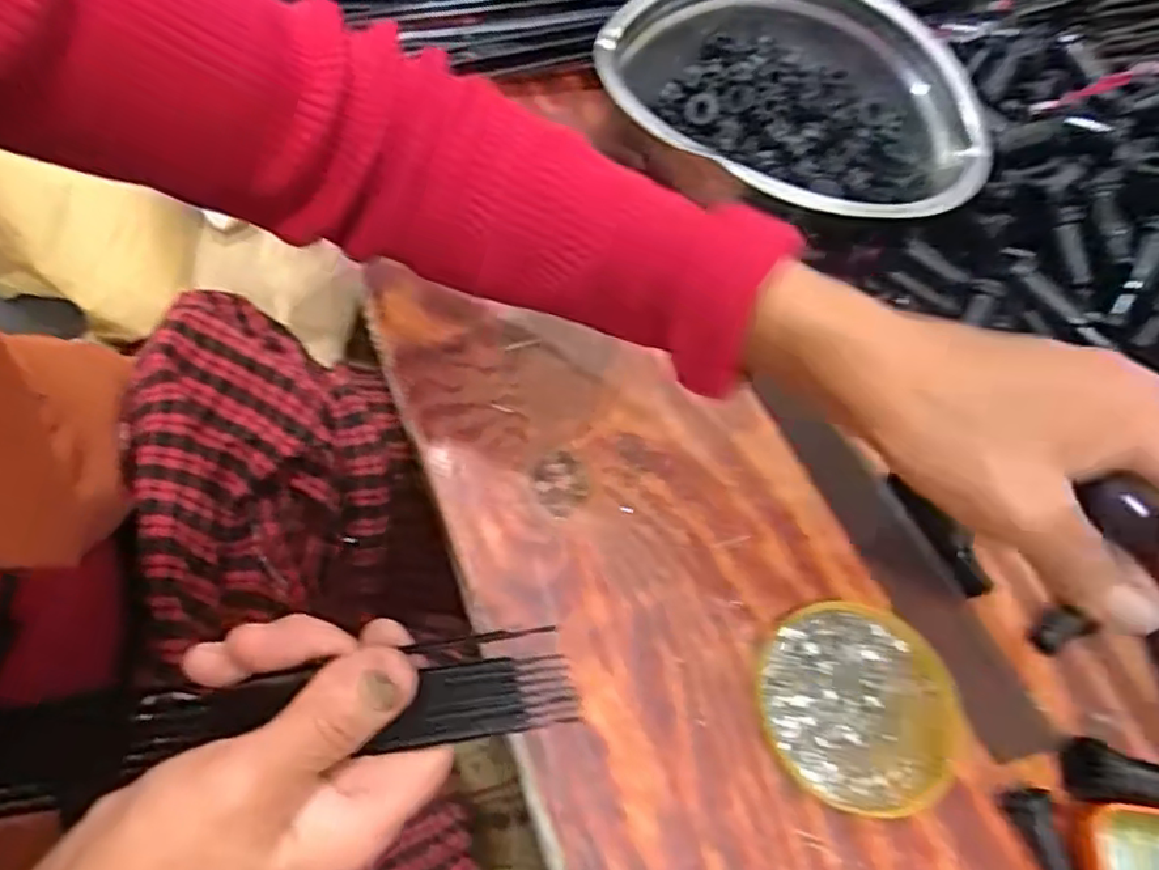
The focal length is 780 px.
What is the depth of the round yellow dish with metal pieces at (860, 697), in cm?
33.5
